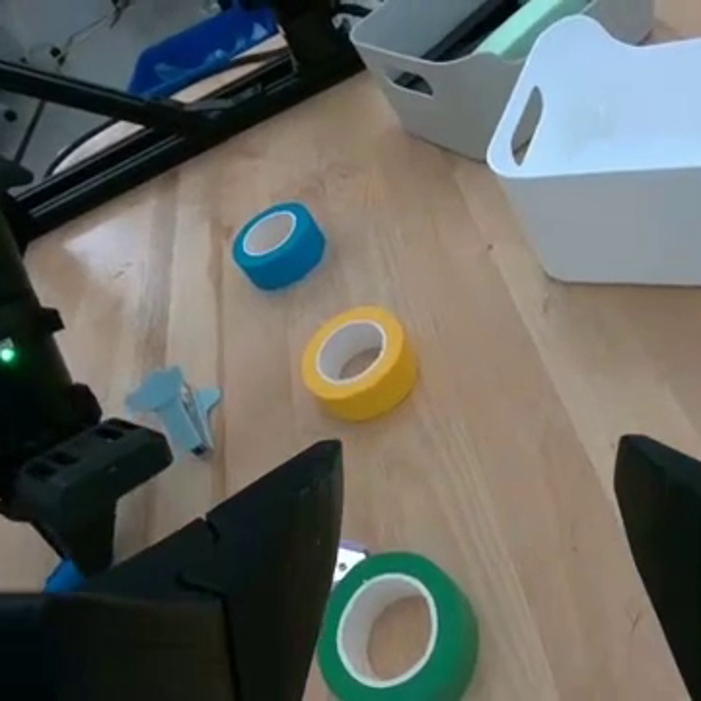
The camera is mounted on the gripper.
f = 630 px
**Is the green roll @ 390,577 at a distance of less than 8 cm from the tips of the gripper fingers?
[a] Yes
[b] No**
[b]

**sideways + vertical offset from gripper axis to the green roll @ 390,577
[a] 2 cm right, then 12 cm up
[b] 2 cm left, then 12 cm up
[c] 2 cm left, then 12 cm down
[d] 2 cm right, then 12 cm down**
[c]

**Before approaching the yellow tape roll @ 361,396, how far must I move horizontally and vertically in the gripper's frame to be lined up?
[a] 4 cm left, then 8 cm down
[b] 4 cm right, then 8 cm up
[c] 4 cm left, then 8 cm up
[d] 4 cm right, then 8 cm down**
[a]

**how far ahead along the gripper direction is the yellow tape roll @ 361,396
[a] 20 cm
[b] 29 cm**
[a]

